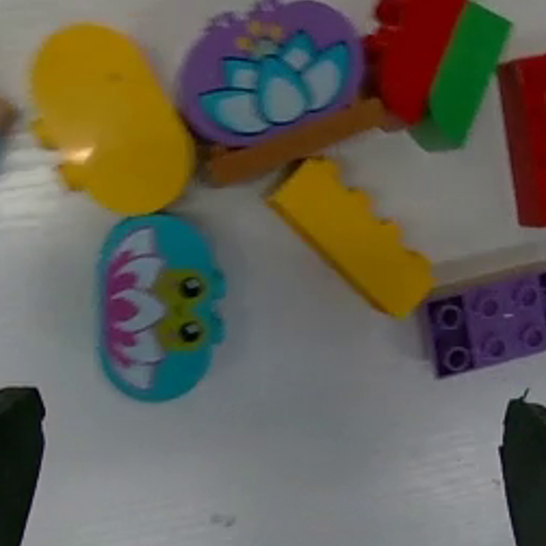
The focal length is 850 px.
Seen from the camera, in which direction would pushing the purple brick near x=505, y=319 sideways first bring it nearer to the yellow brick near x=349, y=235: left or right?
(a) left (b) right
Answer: a
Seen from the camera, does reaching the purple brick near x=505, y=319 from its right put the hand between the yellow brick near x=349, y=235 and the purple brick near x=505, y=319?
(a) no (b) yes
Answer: a
